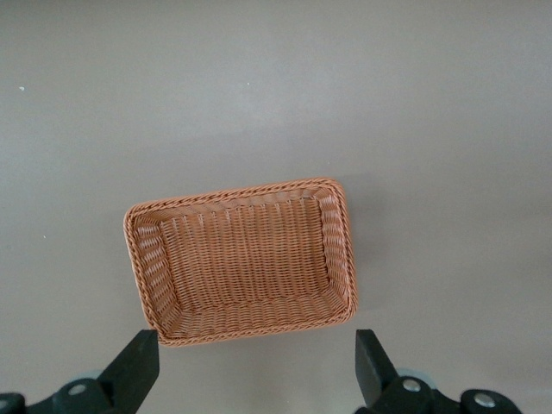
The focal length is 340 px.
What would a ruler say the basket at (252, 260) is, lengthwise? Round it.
Approximately 34 centimeters.
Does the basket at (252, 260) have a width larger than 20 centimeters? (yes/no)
Yes.
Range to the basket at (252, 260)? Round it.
It's 58 centimeters away.
